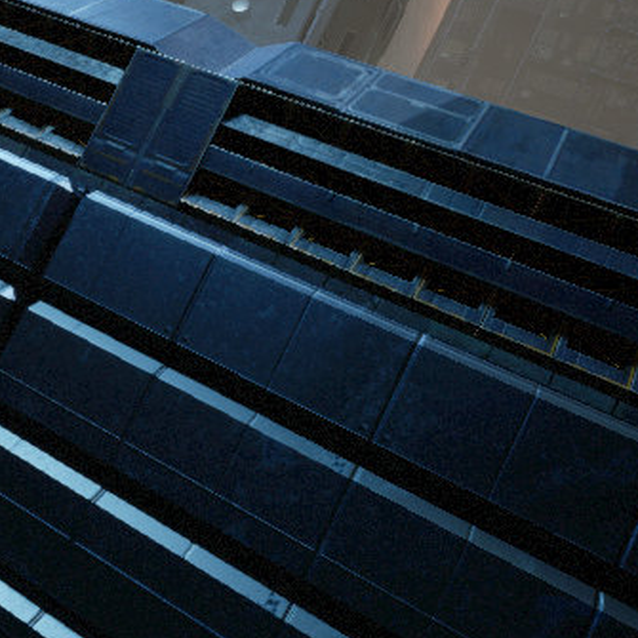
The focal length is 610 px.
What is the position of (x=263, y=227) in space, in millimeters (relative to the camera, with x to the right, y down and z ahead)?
(-446, -700, 4710)

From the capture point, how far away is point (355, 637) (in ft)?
12.3

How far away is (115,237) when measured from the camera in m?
4.37

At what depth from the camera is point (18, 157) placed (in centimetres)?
474

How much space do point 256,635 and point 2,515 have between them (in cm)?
196

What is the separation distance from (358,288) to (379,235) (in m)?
0.54

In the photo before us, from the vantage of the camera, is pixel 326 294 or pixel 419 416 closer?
pixel 419 416

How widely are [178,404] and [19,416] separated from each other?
48.8 inches

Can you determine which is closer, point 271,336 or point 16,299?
point 271,336

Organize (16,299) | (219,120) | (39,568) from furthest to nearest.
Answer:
(219,120) > (16,299) > (39,568)

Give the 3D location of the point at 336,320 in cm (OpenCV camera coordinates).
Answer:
(9, 2, 401)

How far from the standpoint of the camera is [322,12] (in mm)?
21031

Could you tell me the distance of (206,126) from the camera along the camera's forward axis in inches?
194

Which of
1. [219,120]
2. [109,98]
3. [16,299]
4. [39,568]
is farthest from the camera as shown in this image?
[109,98]

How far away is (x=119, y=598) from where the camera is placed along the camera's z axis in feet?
12.6

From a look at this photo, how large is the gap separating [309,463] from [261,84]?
310cm

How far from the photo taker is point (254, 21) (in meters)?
21.2

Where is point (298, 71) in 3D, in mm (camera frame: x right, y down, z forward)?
(-202, -2100, 5256)

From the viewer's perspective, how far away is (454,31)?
4724cm

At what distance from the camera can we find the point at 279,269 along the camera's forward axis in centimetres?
458

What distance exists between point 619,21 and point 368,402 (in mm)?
49529

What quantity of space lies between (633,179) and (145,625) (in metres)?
4.61
